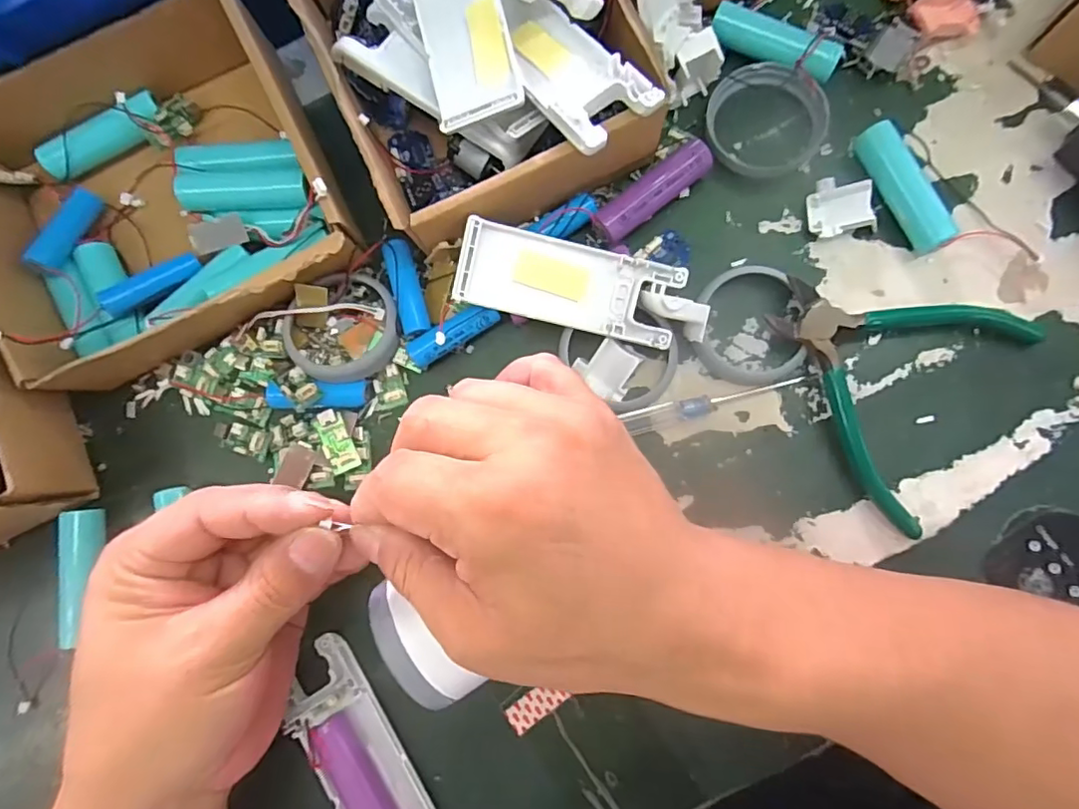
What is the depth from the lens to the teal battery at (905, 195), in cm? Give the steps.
Edges: (868, 127), (941, 246)
True size across the line of sight: about 6.8 cm
Size in pixels = sqrt((941 - 868)^2 + (246 - 127)^2) = 140 px
Focal length: about 570 px
Depth = focal length * true size / size in pixels = 570 * 6.8 / 140 = 27.7 cm
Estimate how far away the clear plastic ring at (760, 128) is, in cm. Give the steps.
Edges: (704, 120), (829, 120)
True size across the line of sight: about 6.4 cm
Size in pixels = 829 - 704 = 125 px
Depth = focal length * true size / size in pixels = 570 * 6.4 / 125 = 29.2 cm
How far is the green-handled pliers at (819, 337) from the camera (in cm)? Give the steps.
Edges: (789, 276), (916, 539)
True size across the line of sight: about 13.7 cm
Size in pixels = sqrt((916 - 789)^2 + (539 - 276)^2) = 292 px
Depth = focal length * true size / size in pixels = 570 * 13.7 / 292 = 26.7 cm
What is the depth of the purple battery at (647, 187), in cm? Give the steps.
Edges: (599, 234), (709, 148)
True size across the line of sight: about 7.0 cm
Size in pixels = sqrt((709 - 599)^2 + (234 - 148)^2) = 140 px
Depth = focal length * true size / size in pixels = 570 * 7.0 / 140 = 28.5 cm
